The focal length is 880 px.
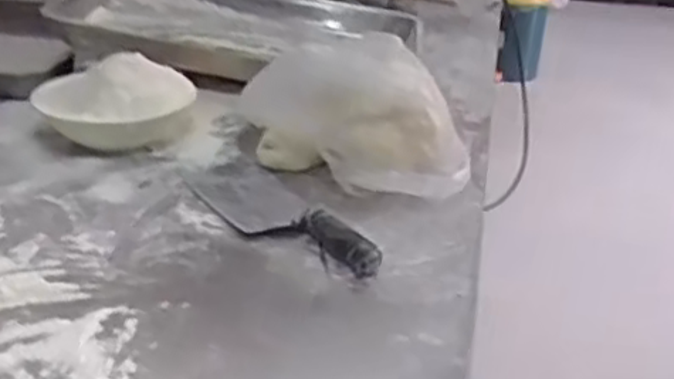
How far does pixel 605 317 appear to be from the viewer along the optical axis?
1850 mm

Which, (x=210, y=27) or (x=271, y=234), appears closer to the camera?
(x=271, y=234)

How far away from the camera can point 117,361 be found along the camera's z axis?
608 millimetres

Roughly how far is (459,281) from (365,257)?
0.256ft

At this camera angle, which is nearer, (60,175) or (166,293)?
(166,293)

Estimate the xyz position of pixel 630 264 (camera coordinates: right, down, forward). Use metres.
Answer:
(0.614, 0.157, 1.838)

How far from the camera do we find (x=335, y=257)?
2.374 ft

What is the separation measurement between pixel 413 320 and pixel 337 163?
22.5cm

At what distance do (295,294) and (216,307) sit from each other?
0.064 meters

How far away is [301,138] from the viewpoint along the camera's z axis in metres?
0.837

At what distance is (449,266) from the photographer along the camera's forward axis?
28.68 inches

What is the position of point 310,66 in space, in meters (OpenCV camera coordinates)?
(-0.025, -0.116, 0.825)

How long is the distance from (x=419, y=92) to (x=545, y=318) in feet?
3.581

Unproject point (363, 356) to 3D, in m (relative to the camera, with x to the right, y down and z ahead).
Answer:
(0.019, 0.120, 0.630)

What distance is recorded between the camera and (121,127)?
88.8 centimetres

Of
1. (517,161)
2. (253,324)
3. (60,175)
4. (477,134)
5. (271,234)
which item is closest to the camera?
(253,324)

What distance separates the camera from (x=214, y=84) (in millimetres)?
1011

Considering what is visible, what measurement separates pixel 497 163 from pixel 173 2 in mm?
758

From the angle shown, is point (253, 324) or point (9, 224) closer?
point (253, 324)

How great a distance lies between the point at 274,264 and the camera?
0.724 metres

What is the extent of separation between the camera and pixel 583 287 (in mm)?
1818

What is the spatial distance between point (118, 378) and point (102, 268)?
5.37 inches

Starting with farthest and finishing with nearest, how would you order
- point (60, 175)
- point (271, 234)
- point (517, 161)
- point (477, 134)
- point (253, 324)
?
point (517, 161)
point (477, 134)
point (60, 175)
point (271, 234)
point (253, 324)
